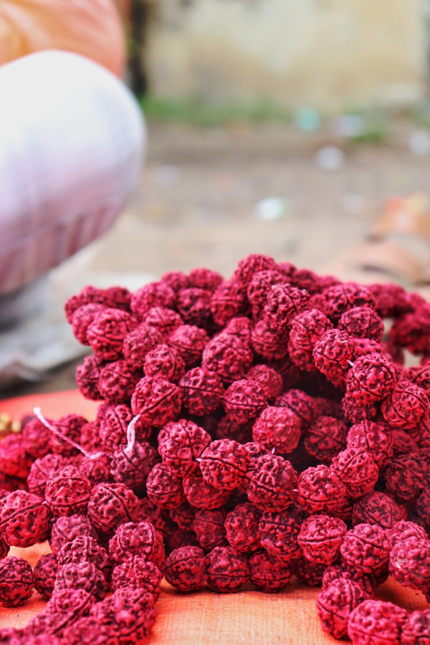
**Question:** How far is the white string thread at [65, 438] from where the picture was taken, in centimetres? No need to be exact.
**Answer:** 47 centimetres.

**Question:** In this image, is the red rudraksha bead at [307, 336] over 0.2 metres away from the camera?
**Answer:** Yes.

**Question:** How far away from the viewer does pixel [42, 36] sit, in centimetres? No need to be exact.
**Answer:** The camera is 64 centimetres from pixel [42, 36].

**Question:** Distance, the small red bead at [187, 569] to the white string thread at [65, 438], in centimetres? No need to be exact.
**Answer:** They're about 8 centimetres apart.

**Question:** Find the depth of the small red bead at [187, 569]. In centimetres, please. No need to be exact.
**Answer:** Maybe 42 centimetres.

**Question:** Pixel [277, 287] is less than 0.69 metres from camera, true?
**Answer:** Yes.

